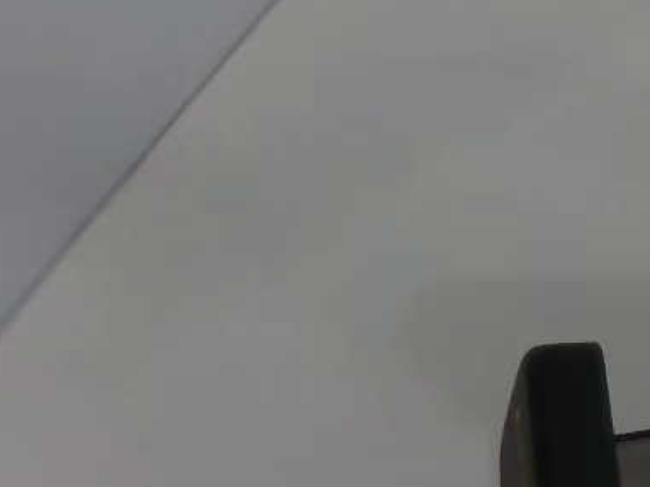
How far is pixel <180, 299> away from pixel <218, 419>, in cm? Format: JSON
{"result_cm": 5.9}
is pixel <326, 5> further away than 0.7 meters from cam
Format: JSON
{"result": false}
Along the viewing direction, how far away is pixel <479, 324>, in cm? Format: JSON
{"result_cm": 37.7}
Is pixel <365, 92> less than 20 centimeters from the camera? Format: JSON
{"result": false}
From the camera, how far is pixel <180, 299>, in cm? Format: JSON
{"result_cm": 41.4}
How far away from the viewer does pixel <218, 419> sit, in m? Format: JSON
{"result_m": 0.377}
